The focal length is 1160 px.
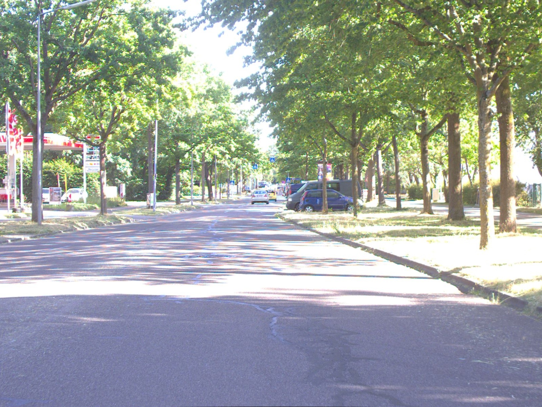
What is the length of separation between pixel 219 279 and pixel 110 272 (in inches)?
89.4

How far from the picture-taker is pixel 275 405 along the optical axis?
8.18 meters

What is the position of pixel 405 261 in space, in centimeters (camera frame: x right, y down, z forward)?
(288, 124, 2483)

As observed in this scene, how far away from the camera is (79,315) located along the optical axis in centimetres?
1347

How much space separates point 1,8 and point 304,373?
39.5m

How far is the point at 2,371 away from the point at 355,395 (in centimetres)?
292

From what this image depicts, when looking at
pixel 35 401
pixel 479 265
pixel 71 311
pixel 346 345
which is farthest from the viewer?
pixel 479 265

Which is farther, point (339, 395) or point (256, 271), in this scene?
point (256, 271)

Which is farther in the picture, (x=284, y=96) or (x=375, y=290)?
(x=284, y=96)

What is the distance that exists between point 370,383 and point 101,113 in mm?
54620

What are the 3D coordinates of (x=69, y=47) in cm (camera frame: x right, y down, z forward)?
(-834, -642, 4815)

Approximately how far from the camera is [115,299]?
1554 cm

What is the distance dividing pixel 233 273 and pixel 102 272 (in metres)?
2.27

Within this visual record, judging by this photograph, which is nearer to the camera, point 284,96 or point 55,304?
point 55,304

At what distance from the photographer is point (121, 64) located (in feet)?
154

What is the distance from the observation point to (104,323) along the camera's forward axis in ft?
41.7

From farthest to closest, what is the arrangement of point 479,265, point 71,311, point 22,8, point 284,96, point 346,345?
point 284,96, point 22,8, point 479,265, point 71,311, point 346,345

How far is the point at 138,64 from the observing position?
50.2 metres

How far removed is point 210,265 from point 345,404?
1443cm

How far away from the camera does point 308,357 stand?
34.6ft

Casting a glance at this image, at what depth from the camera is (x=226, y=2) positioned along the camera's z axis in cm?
2507

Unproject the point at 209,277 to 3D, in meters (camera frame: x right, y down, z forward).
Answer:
(-1.03, 1.23, 19.41)

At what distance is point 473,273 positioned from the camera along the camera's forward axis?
19.6 m
